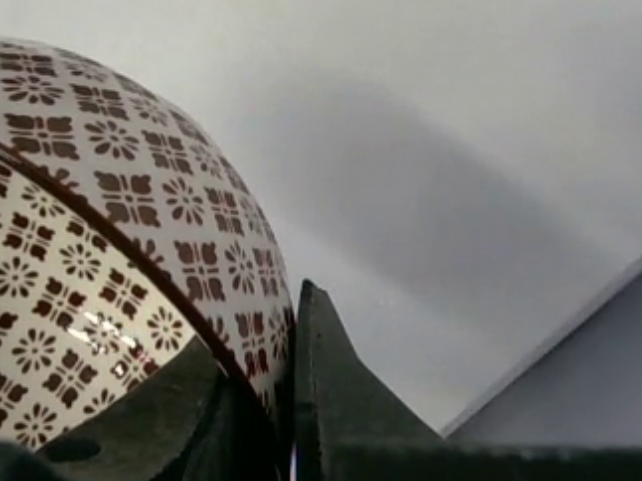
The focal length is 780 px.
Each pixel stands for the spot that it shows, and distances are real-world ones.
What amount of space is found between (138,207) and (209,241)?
13mm

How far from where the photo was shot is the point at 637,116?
224 mm

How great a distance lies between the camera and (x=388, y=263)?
0.866ft

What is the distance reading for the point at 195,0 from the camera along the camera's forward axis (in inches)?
8.89

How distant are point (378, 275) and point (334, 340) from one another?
15.6 cm

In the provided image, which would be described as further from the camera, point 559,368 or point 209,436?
point 559,368

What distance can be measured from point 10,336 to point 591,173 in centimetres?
16.8

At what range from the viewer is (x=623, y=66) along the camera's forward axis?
0.217 metres

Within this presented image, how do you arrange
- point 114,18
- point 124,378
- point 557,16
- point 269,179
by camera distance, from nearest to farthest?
point 124,378, point 557,16, point 114,18, point 269,179

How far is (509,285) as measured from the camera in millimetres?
261

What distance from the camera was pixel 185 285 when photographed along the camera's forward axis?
96mm

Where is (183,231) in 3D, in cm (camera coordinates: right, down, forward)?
(-1.8, -0.1, 10.2)

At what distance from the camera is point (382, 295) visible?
271mm

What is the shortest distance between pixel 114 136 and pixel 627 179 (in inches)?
6.98

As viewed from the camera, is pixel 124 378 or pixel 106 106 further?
pixel 124 378

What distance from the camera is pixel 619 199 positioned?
0.239m

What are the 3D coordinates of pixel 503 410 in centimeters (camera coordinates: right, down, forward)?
(6.7, 6.2, 29.1)

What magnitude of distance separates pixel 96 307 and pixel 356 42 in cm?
10.7

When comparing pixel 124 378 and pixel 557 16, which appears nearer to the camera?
pixel 124 378

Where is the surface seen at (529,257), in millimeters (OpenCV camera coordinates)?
(67, 5, 254)

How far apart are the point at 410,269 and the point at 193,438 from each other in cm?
19.1

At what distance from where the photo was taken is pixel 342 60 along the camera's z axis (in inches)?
9.01

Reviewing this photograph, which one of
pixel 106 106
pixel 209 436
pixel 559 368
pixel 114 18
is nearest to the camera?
pixel 209 436
